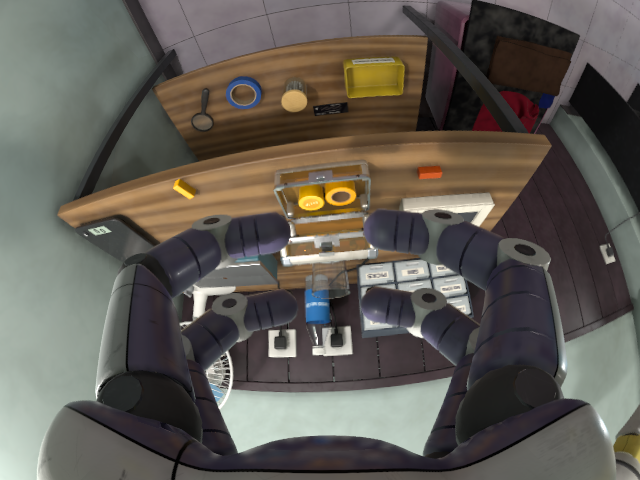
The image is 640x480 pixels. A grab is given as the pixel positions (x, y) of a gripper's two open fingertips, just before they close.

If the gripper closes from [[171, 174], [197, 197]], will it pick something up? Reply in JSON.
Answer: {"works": true}

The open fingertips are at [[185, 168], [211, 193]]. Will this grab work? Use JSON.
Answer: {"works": false, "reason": "misses"}

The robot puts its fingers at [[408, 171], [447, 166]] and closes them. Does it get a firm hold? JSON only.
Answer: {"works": true}

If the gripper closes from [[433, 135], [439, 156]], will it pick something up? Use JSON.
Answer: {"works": false, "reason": "misses"}

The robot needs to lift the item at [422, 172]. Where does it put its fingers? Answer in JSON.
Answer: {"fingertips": [[411, 169], [445, 171]]}

